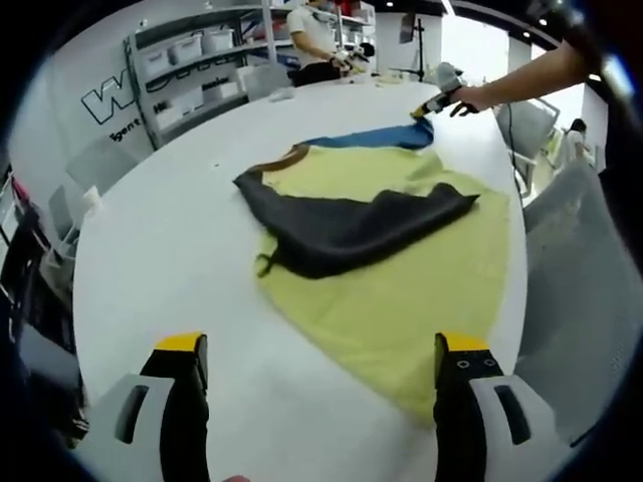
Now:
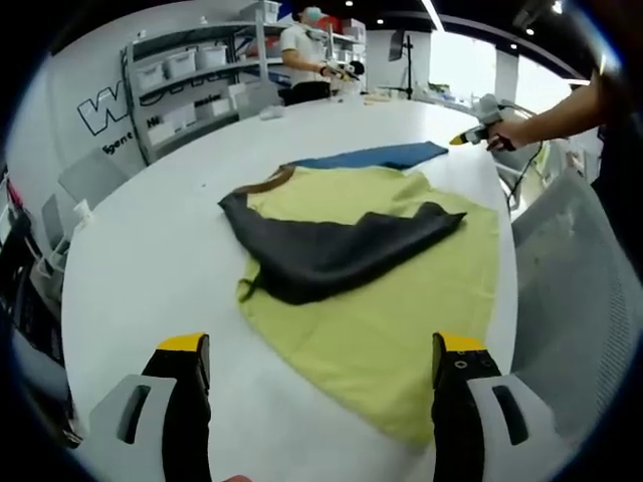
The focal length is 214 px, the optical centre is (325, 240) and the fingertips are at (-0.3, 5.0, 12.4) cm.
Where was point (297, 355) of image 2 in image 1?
[315, 329]
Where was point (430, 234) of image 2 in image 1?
[444, 214]
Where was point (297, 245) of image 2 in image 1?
[314, 221]
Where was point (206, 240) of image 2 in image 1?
[222, 218]
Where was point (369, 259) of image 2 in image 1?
[385, 236]
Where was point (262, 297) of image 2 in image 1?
[280, 272]
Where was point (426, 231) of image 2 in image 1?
[440, 211]
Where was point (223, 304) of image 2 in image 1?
[240, 280]
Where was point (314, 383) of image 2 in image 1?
[331, 355]
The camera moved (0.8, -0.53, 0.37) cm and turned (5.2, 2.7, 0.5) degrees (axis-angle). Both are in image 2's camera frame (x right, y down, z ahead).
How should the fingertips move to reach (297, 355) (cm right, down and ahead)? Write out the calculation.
In image 1: (315, 329)
Lens distortion: too large to triangulate
Depth ~ 16.4 cm
Right of the camera ~ -2.4 cm
Down from the camera ~ 9.9 cm
From the fingertips = (right, down, depth) - fingertips = (-2.4, 9.9, 16.4) - (-0.3, 5.0, 12.4) = (-2.1, 4.9, 4.0) cm
Between the fingers? no
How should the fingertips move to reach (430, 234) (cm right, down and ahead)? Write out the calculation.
In image 1: (444, 214)
Lens distortion: too large to triangulate
Depth ~ 24.4 cm
Right of the camera ~ 13.1 cm
Down from the camera ~ -0.8 cm
From the fingertips = (right, down, depth) - fingertips = (13.1, -0.8, 24.4) - (-0.3, 5.0, 12.4) = (13.4, -5.8, 12.0) cm
Between the fingers? no
